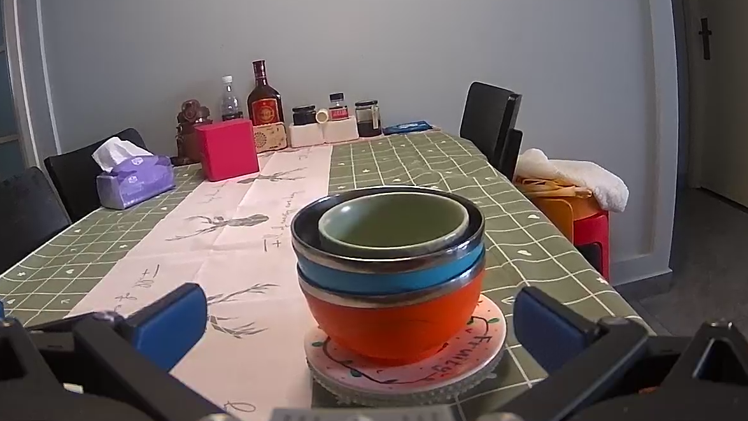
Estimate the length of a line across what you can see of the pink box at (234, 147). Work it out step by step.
Real size: about 12.3 cm
Edges: (201, 154), (254, 143)
Size in pixels = sqrt((254 - 201)^2 + (154 - 143)^2) = 54 px
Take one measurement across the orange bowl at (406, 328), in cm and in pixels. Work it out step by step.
Real size: about 10.2 cm
Edges: (316, 320), (473, 307)
Size in pixels = sqrt((473 - 316)^2 + (320 - 307)^2) = 158 px
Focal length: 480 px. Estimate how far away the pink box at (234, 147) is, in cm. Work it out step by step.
Distance = focal length * real size / size in pixels = 480 * 12.3 / 54 = 109.3 cm
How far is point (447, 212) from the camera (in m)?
0.326
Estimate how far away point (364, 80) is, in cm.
139.6
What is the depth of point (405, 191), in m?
0.358
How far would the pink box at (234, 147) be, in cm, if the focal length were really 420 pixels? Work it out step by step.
Distance = focal length * real size / size in pixels = 420 * 12.3 / 54 = 95.7 cm
